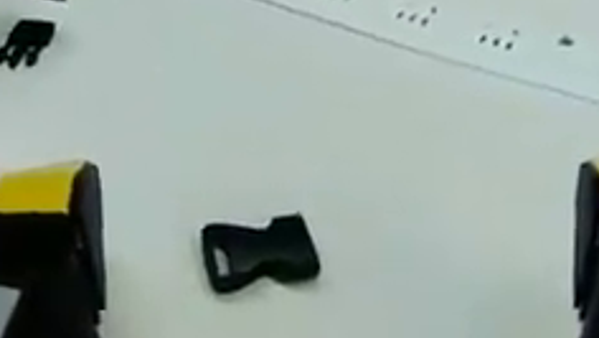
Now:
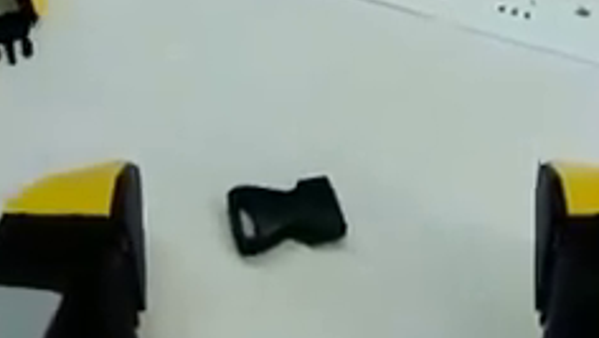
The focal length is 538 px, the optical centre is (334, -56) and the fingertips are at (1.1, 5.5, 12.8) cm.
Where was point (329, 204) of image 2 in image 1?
[304, 242]
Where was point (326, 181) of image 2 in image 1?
[300, 219]
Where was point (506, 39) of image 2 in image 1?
[488, 71]
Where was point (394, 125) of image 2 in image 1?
[372, 161]
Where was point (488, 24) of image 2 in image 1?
[469, 55]
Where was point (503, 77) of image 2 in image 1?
[484, 110]
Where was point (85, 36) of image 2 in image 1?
[62, 66]
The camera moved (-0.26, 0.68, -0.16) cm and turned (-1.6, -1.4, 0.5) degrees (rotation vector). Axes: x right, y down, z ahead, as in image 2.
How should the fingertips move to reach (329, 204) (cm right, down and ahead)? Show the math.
In image 1: (304, 242)
Lens distortion: too large to triangulate
Depth by eye ≈ 12.9 cm
Right of the camera ≈ -0.1 cm
Down from the camera ≈ 6.8 cm
From the fingertips = (right, down, depth) − fingertips = (-0.1, 6.8, 12.9) − (1.1, 5.5, 12.8) = (-1.2, 1.3, 0.1) cm
Would closing now pinch that exact spot? maybe
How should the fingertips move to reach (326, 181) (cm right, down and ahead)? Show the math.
In image 1: (300, 219)
Lens distortion: too large to triangulate
Depth by eye ≈ 13.6 cm
Right of the camera ≈ -0.2 cm
Down from the camera ≈ 6.4 cm
From the fingertips = (right, down, depth) − fingertips = (-0.2, 6.4, 13.6) − (1.1, 5.5, 12.8) = (-1.3, 0.9, 0.8) cm
Would closing now pinch that exact spot? maybe
